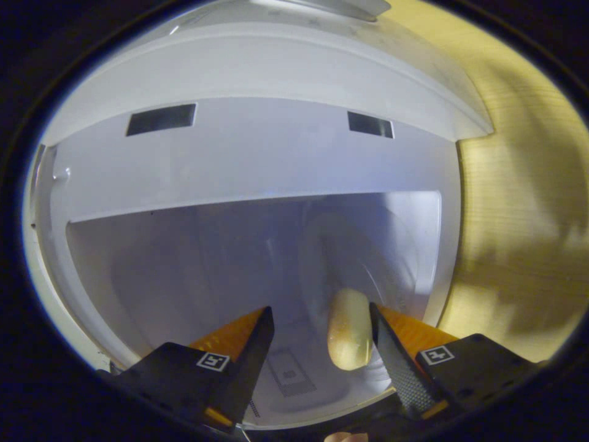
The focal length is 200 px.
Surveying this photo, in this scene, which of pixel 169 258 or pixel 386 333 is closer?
pixel 386 333

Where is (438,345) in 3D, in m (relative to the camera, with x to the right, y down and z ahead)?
(0.069, 0.072, 0.059)

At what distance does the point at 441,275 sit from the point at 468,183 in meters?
0.090

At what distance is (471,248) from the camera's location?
0.116 meters

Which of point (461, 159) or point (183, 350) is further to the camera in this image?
point (461, 159)

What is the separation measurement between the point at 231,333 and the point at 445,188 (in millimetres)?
164

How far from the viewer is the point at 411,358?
57 millimetres

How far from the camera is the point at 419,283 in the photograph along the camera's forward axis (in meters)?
0.116

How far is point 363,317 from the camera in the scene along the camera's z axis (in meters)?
0.115

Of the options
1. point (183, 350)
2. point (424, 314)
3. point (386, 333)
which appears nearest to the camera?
point (183, 350)

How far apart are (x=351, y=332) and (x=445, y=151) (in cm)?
14.7

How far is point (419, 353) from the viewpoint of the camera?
57 millimetres

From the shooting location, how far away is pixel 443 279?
0.356ft

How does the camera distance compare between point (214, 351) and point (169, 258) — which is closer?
point (214, 351)

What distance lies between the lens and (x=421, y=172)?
87 millimetres

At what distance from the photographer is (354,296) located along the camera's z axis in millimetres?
128

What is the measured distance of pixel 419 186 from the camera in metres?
0.087

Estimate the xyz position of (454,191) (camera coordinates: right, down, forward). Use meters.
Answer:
(0.104, -0.023, 0.098)

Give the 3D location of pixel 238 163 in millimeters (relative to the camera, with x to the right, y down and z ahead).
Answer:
(-20, -23, 66)

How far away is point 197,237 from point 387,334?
0.140m

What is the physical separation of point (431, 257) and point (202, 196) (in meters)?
0.134

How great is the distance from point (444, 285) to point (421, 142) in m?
0.119

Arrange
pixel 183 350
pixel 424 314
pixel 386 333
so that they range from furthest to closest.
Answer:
pixel 424 314 > pixel 386 333 > pixel 183 350
